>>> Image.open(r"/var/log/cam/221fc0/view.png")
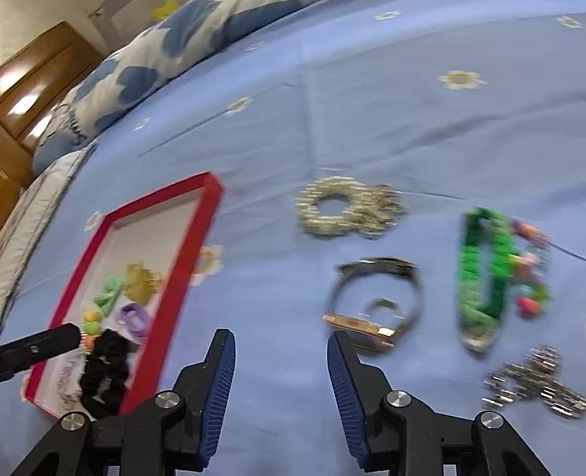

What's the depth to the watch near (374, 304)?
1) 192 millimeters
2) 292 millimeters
1)
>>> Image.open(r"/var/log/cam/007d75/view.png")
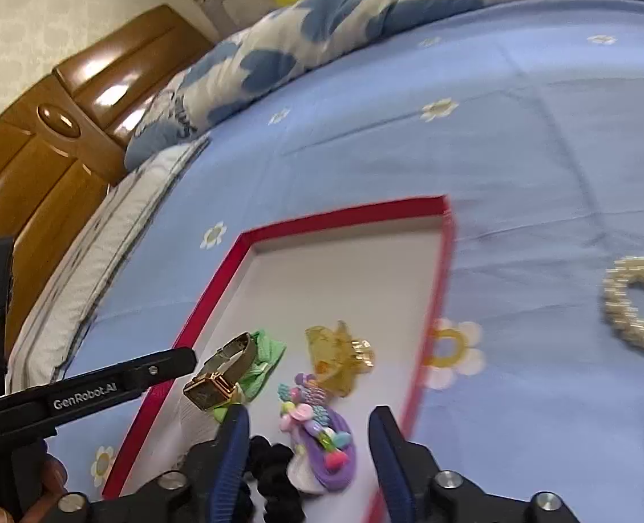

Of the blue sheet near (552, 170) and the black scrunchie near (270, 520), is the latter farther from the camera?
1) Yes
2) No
2)
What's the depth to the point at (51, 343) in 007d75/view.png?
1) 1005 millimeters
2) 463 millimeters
2)
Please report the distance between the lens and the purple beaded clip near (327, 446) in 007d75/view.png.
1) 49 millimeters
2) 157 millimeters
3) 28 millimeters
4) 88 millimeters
2)
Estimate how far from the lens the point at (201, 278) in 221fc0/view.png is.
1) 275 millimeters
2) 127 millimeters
1)
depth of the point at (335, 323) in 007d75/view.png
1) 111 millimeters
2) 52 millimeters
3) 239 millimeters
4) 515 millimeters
3)
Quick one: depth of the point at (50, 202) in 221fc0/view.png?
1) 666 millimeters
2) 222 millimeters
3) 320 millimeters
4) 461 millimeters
1)
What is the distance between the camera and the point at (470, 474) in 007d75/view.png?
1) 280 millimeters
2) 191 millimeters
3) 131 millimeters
3)
